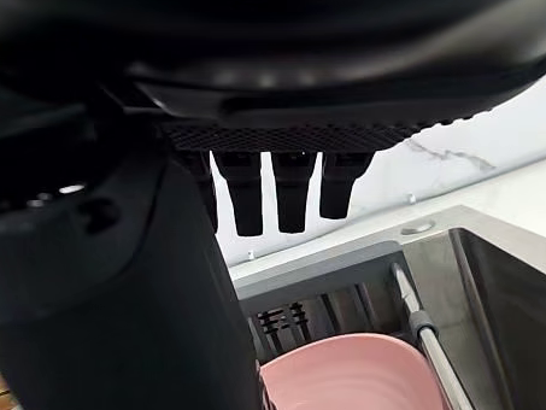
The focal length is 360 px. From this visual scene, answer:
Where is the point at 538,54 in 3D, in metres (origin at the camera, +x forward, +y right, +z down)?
(0.059, 0.044, -0.025)

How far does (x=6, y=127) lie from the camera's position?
0.05 metres

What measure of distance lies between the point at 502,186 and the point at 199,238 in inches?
17.69

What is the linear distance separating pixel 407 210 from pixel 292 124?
0.42m

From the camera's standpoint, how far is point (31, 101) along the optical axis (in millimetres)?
49

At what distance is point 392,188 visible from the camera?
46.5 cm

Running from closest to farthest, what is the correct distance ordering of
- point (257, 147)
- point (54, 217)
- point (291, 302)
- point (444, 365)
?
point (54, 217) → point (257, 147) → point (444, 365) → point (291, 302)

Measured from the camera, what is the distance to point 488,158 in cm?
42.6

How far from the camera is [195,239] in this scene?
0.06 metres

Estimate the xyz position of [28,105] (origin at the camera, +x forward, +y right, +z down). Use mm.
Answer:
(48, -32, -13)

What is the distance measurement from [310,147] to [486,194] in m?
0.41

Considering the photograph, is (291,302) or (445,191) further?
(445,191)

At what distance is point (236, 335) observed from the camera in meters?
0.07

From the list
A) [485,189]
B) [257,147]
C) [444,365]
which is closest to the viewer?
[257,147]

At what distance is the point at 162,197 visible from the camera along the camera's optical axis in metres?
0.06

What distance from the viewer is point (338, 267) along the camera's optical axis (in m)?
0.30

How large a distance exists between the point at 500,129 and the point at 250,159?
0.41 metres

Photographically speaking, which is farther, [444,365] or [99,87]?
[444,365]

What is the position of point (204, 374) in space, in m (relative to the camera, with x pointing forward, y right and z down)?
(0.063, -0.012, 0.029)

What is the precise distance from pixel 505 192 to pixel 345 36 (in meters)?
0.43

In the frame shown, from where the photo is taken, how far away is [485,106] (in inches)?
2.55

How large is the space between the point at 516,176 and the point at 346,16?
1.511ft

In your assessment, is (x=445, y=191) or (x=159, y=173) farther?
(x=445, y=191)
